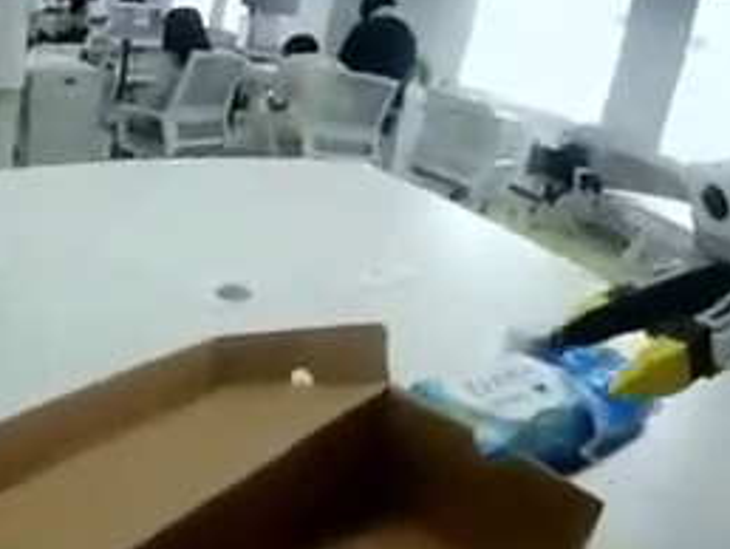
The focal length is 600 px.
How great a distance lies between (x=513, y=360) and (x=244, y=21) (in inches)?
150.75

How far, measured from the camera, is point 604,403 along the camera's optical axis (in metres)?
0.51

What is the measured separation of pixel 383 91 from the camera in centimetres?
324.4

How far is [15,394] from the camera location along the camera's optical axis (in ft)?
1.31

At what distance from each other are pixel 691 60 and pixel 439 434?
5.46m

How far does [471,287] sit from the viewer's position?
826mm

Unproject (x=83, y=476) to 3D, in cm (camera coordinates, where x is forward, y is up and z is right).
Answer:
(30.6, -11.3, -16.4)

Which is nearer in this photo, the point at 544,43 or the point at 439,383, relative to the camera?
the point at 439,383

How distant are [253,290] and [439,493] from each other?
0.36m

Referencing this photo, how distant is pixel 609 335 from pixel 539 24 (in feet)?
19.14

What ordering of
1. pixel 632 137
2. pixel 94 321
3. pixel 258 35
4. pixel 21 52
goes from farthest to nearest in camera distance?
pixel 632 137 > pixel 258 35 > pixel 21 52 > pixel 94 321

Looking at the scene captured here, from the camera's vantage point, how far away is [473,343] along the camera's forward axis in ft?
2.17

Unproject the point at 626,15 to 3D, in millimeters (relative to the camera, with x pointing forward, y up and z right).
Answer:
(4829, 2490, 2409)

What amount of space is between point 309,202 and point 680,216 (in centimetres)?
205.8

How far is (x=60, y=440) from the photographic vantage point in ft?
1.07

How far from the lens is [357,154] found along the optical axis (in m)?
3.35

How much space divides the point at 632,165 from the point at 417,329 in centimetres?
466.6

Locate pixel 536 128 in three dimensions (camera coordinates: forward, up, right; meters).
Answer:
(5.224, 1.365, 1.550)

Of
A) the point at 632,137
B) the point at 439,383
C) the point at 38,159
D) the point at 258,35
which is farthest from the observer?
the point at 632,137

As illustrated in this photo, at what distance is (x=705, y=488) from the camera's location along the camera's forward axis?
503mm

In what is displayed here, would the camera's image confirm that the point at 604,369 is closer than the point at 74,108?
Yes

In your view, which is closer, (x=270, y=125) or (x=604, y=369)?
(x=604, y=369)

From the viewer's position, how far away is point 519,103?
18.212 feet
